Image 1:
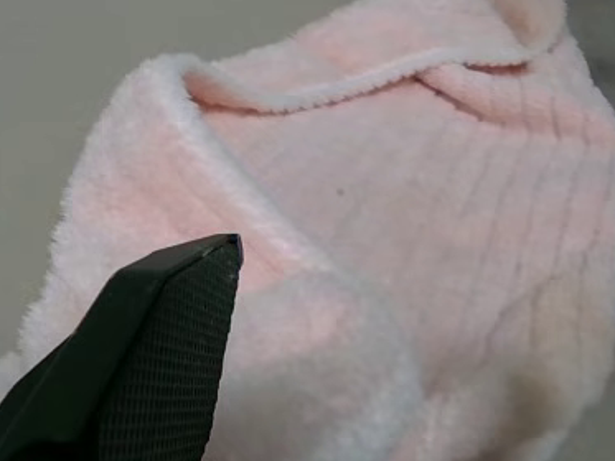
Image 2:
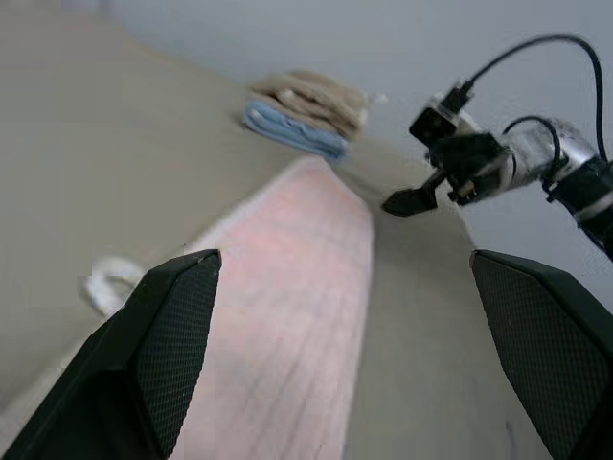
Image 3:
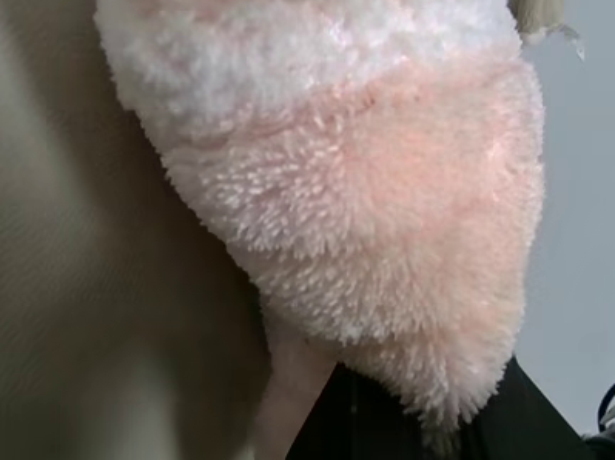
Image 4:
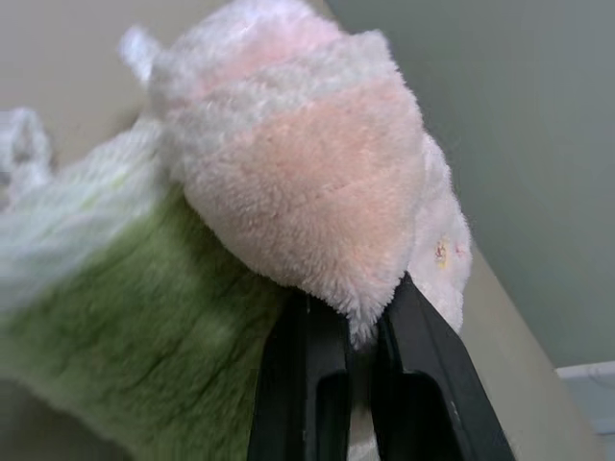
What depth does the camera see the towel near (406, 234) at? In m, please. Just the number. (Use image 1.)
0.184
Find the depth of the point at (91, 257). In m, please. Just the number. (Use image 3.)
0.084
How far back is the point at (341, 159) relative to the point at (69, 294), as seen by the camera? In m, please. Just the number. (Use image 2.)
0.336
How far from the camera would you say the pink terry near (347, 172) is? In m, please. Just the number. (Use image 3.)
0.060
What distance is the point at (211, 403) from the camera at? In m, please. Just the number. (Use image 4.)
0.081
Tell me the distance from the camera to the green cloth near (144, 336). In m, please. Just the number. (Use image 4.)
0.079
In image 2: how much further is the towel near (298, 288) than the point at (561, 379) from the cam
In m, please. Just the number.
0.183
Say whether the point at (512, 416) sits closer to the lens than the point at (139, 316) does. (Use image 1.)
No.
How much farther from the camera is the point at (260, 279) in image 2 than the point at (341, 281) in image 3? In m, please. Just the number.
0.183
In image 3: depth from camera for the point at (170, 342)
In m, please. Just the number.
0.100
